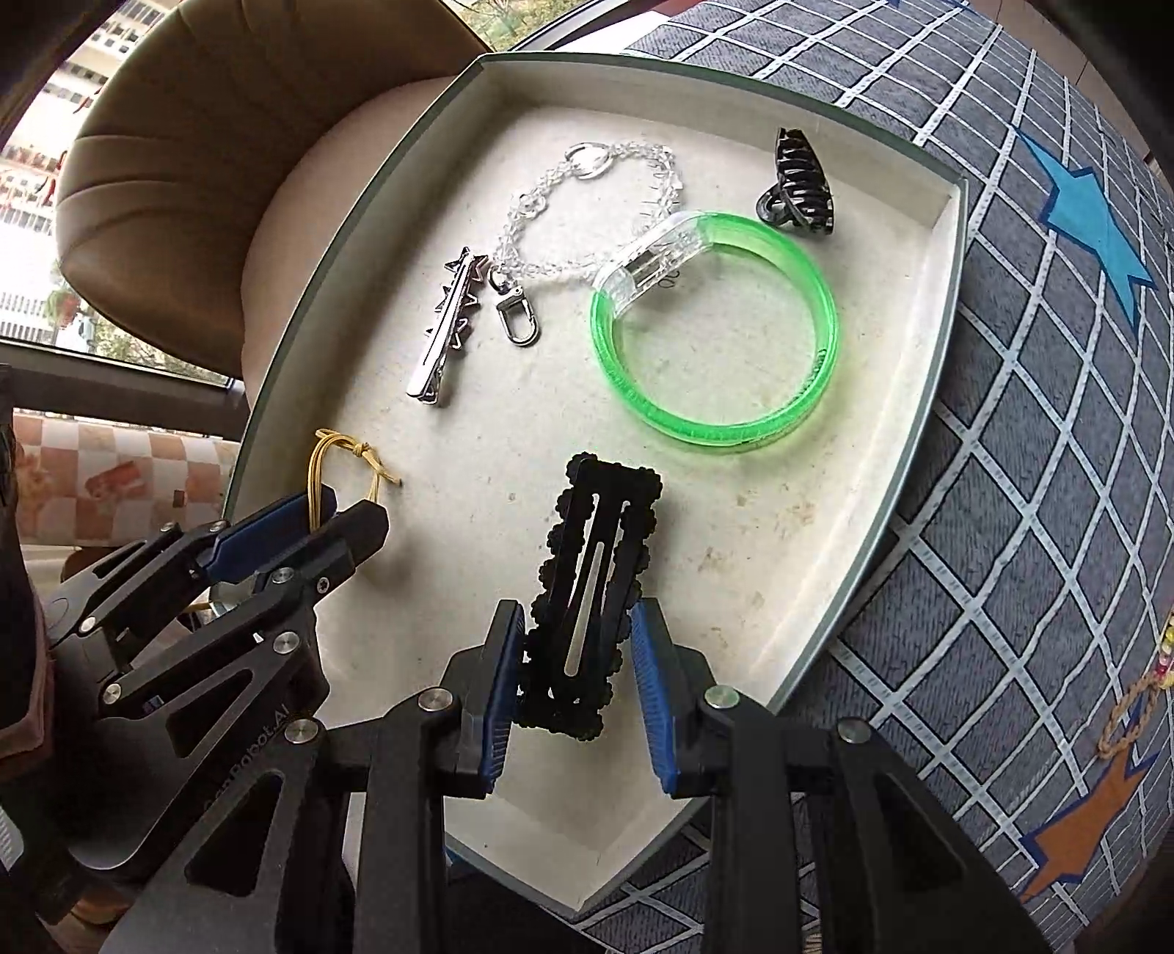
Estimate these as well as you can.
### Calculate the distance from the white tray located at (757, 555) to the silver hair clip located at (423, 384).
12.6 cm.

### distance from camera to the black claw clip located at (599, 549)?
12.6 cm.

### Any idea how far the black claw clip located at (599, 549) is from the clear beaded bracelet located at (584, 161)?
15.3 cm.

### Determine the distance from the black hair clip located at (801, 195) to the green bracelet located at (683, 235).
4.3 cm.

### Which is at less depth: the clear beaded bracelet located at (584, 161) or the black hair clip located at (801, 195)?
The black hair clip.

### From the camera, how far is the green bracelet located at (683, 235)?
12.9 cm.

